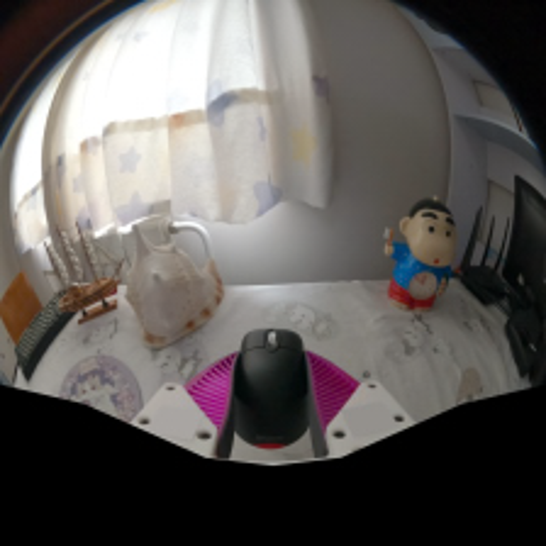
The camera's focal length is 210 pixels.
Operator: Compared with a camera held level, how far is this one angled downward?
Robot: 33 deg.
